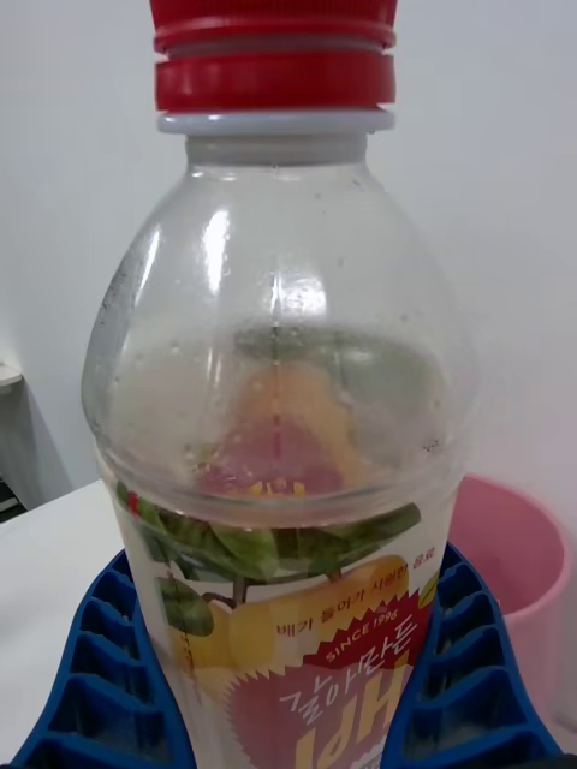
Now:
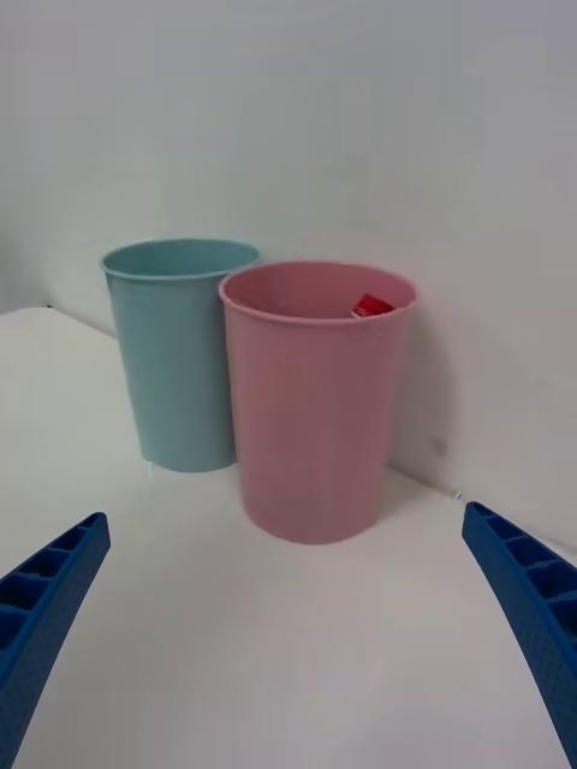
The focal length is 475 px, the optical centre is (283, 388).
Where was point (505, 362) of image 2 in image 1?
out of view
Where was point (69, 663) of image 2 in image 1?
out of view
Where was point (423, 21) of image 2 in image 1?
[523, 220]
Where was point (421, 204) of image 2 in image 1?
[549, 414]
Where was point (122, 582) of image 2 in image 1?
out of view
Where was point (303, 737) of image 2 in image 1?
out of view
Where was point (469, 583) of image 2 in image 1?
out of view
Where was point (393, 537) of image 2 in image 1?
out of view
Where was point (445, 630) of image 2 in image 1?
out of view
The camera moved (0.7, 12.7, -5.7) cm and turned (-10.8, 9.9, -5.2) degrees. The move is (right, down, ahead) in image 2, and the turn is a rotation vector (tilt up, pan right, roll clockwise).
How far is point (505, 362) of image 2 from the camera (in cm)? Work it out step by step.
In image 1: out of view, so can't triangulate
Depth by eye ≈ 41.3 cm
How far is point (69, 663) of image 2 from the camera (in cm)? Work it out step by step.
In image 1: out of view, so can't triangulate
Depth by eye ≈ 33.6 cm
